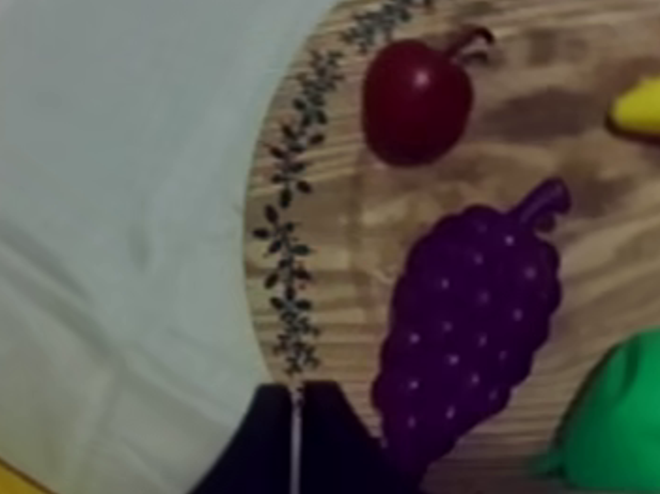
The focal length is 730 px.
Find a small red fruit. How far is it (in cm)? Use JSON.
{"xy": [418, 87], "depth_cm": 30.3}
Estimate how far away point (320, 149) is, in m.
0.35
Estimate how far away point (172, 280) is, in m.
0.38
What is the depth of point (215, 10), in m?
0.40
